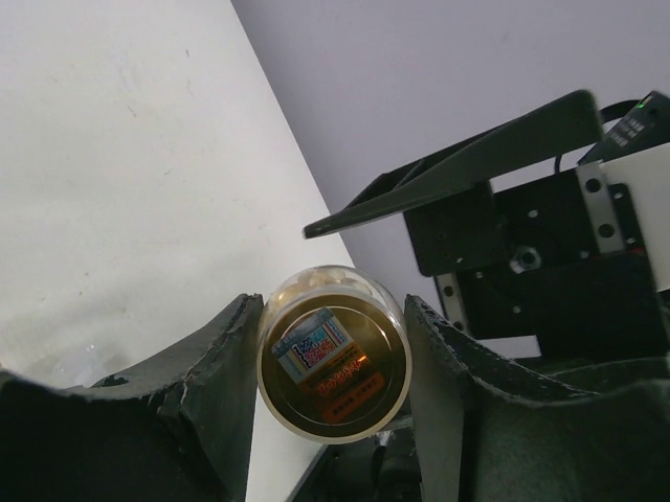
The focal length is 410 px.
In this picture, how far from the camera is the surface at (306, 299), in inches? around 4.1 in
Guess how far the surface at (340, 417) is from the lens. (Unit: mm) around 104 mm
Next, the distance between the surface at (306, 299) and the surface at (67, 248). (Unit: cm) around 28.7 cm
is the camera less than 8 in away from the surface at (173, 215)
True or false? false
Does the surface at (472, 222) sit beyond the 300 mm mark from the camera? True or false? false
